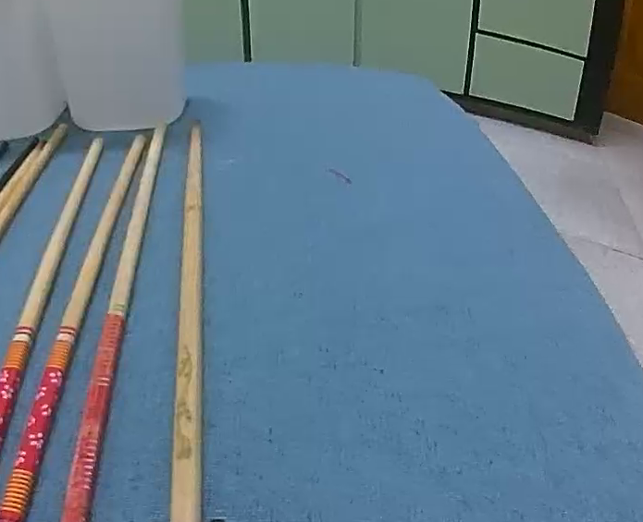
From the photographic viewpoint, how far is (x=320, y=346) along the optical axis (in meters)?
0.169

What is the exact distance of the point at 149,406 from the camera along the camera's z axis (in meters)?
0.145

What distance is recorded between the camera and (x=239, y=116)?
31.5 centimetres

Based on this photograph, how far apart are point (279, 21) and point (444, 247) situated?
177.0cm

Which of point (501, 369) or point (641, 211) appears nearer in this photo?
point (501, 369)

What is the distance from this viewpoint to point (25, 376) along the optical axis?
0.490 feet

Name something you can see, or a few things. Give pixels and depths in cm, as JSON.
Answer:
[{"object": "plain bamboo chopstick", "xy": [186, 357], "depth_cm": 15.6}, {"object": "blue table", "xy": [415, 357], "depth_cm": 17.0}]

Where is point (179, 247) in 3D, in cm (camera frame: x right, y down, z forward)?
(-5.2, -0.6, 20.7)

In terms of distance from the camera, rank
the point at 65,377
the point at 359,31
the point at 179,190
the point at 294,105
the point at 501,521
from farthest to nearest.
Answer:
the point at 359,31, the point at 294,105, the point at 179,190, the point at 65,377, the point at 501,521

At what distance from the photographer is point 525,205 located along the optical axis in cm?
25.9

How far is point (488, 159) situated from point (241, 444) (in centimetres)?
22.2

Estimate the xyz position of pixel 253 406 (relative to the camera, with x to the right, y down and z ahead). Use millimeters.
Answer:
(-18, 39, 148)

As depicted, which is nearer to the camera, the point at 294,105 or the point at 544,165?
the point at 294,105

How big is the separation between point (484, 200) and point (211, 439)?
0.175m

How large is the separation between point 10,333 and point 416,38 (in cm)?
179.3

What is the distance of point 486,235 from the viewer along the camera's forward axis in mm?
232

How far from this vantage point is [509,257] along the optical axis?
221 millimetres

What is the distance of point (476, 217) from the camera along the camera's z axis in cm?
24.3
